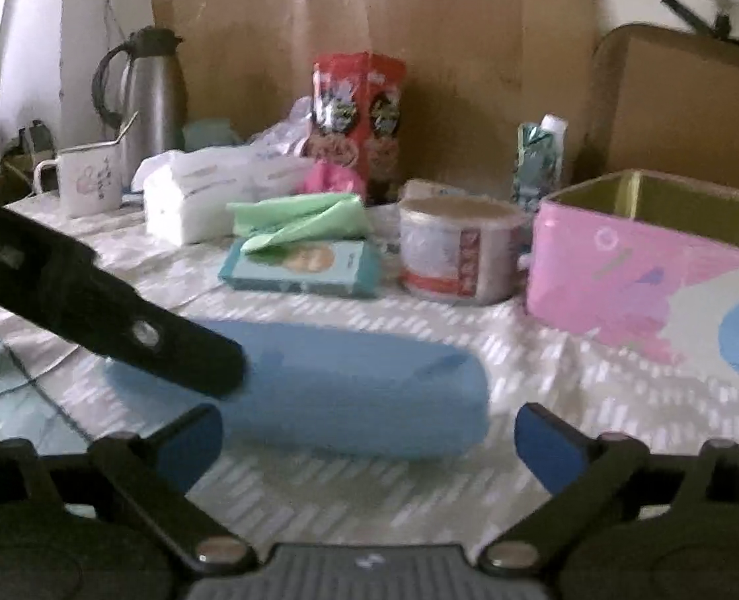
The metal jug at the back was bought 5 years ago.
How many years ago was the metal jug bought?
The metal jug was bought 5 years ago.
Is the kettle at <149, 93> more than 1 m from where the picture was taken? (yes/no)
No
Tell me how far into the scene pixel <396, 279> sits, measured from the camera. Give it in meters. Answer in a sentence.
In this image, the depth of pixel <396, 279> is roughly 0.326 m.
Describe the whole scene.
A black gripper faces a long, rounded blue object on a patterned tablecloth, with another black arm-like part reaching in from the left. Behind it are a white mug, a metal jug, a pack of tissues, a tall red package, a round tub and an open pink box. A brown surface stands at the back.
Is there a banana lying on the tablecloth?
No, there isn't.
how far apart pixel <443, 104> and pixel <702, 328>
Give it in meters. Answer in a sentence.
A straight line from pixel <443, 104> to pixel <702, 328> would be 0.461 m long.
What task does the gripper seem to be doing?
Reaching for the blue rounded object
